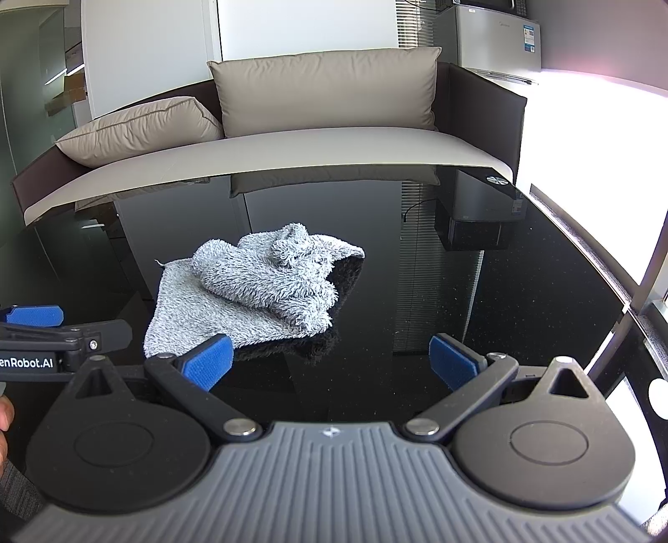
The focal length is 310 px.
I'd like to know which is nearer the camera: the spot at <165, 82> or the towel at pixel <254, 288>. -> The towel at pixel <254, 288>.
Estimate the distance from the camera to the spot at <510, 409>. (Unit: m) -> 0.060 m.
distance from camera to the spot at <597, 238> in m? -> 1.007 m.
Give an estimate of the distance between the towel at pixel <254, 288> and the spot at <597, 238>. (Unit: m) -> 1.484 m.
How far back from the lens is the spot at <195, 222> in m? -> 0.403 m.
